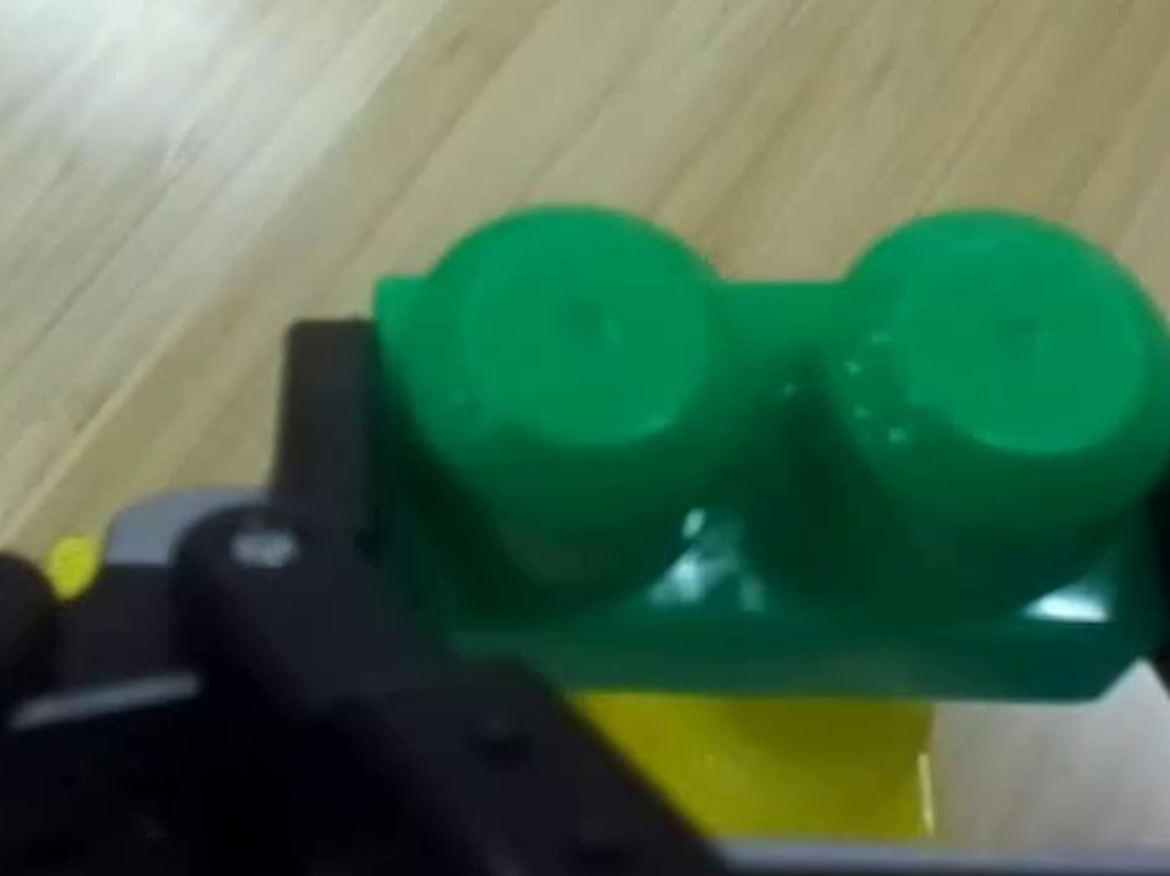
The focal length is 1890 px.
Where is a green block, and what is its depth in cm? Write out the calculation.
Pixel: (776, 484)
Opposite edges: (774, 694), (781, 283)
Size in pixels = sqrt((781 - 774)^2 + (694 - 283)^2) = 411 px
Actual size ≈ 3.2 cm
Distance = focal length * actual size / size in pixels = 1890 * 3.2 / 411 = 14.7 cm
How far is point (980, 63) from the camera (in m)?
0.275
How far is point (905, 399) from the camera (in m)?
0.133
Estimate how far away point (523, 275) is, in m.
0.140
